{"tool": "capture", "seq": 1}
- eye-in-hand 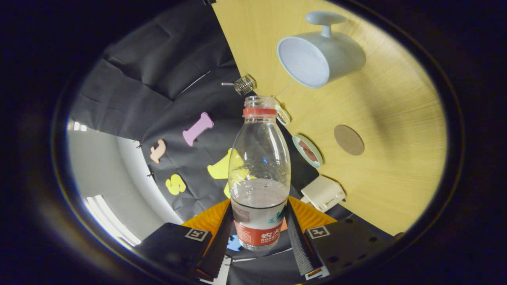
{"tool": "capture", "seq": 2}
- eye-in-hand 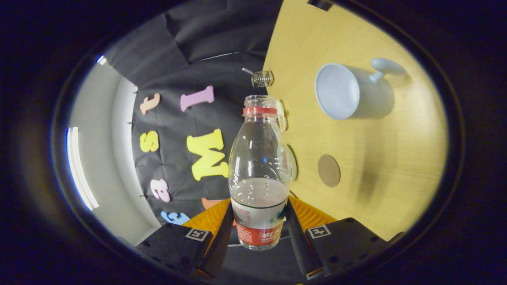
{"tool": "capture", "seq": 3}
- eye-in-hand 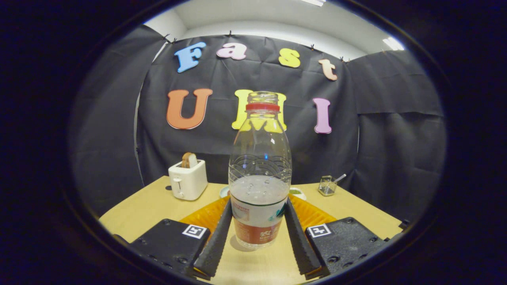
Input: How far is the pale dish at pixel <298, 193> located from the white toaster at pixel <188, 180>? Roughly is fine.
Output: 51 centimeters
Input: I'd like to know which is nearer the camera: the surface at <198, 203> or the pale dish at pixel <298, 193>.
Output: The surface at <198, 203>
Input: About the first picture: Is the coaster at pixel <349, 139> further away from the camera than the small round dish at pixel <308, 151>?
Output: No
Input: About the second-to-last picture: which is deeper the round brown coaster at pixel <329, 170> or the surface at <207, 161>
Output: The surface at <207, 161>
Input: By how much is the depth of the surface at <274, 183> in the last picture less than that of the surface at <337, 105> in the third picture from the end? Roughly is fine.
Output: 12 centimeters
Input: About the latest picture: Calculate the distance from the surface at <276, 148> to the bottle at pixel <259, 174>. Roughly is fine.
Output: 3 centimeters
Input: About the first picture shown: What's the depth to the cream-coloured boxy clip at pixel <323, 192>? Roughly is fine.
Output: 49 centimeters
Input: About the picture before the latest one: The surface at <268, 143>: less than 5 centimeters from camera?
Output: No
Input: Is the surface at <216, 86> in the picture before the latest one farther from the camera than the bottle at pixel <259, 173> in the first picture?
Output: Yes
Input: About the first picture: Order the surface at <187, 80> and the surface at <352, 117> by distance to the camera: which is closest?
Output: The surface at <352, 117>
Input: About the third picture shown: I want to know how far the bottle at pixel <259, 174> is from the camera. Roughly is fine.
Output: 10 centimeters
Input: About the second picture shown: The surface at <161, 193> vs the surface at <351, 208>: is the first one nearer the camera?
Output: No
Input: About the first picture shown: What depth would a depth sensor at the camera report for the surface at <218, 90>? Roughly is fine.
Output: 83 centimeters
